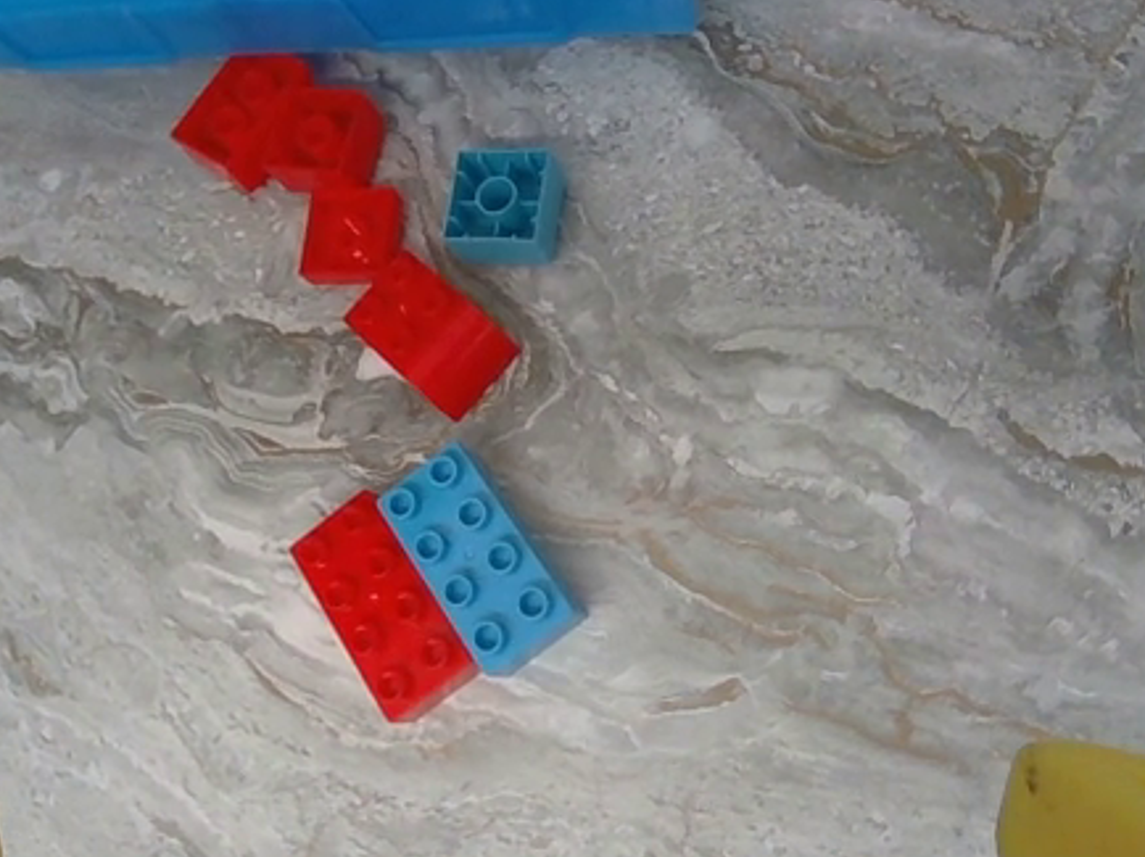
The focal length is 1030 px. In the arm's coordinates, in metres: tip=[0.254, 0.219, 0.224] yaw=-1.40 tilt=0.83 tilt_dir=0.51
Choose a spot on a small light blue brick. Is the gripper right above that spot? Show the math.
Small light blue brick: pixel (497, 594)
Where the gripper would land: (760, 767)
Gap right in the picture ≈ -0.067 m
Gap up in the picture ≈ 0.049 m
Picture right, in the arm's axes = (cos(yaw), sin(yaw)) = (cos(-1.40), sin(-1.40)) = (0.170, -0.985)
Picture up, in the arm's axes = (-sin(yaw), cos(yaw)) = (0.985, 0.170)
Move = gap right · picture right + gap up · picture up = -0.067 · (0.170, -0.985) + 0.049 · (0.985, 0.170) = (0.037, 0.074) m
Goal = tip + move = (0.254, 0.219) + (0.037, 0.074) = (0.291, 0.293) m
Length of the move = √(0.037² + 0.074²) = 0.083 m
Lined up (within 0.02 m)? 0.083 ≥ 0.02, so no
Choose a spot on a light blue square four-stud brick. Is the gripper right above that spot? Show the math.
Light blue square four-stud brick: pixel (510, 193)
Where the gripper would land: (760, 767)
Gap right in the picture ≈ -0.059 m
Gap up in the picture ≈ 0.176 m
Picture right, in the arm's axes = (cos(yaw), sin(yaw)) = (cos(-1.40), sin(-1.40)) = (0.170, -0.985)
Picture up, in the arm's axes = (-sin(yaw), cos(yaw)) = (0.985, 0.170)
Move = gap right · picture right + gap up · picture up = -0.059 · (0.170, -0.985) + 0.176 · (0.985, 0.170) = (0.163, 0.088) m
Goal = tip + move = (0.254, 0.219) + (0.163, 0.088) = (0.417, 0.307) m
Length of the move = √(0.163² + 0.088²) = 0.185 m
Lined up (within 0.02 m)? 0.185 ≥ 0.02, so no
